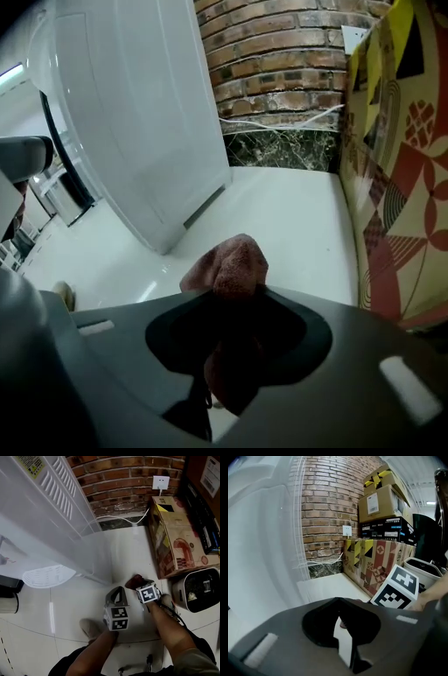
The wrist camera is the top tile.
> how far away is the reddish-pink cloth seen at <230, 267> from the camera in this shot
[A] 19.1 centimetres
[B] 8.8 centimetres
[B]
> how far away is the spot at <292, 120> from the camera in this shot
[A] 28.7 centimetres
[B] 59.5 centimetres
[A]
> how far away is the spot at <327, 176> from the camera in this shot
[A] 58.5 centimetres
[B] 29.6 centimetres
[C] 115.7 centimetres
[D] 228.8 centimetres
[B]
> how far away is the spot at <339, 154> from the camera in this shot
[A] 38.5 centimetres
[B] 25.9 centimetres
[B]
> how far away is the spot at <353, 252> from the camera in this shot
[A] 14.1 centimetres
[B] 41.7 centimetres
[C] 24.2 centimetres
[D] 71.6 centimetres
[A]
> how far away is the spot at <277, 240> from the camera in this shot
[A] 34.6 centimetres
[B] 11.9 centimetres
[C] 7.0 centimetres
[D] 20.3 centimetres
[D]
